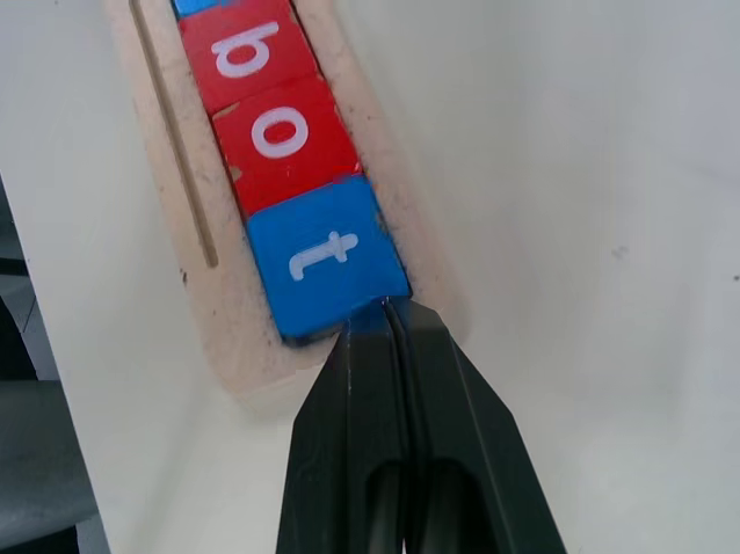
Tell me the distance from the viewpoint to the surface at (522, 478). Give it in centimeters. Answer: around 5.9 centimeters
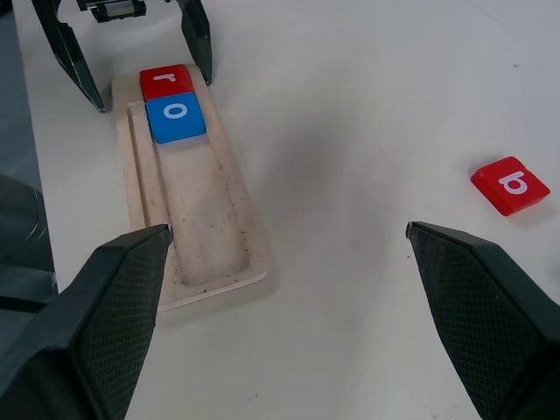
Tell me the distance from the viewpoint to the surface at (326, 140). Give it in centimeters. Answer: around 23.7 centimeters
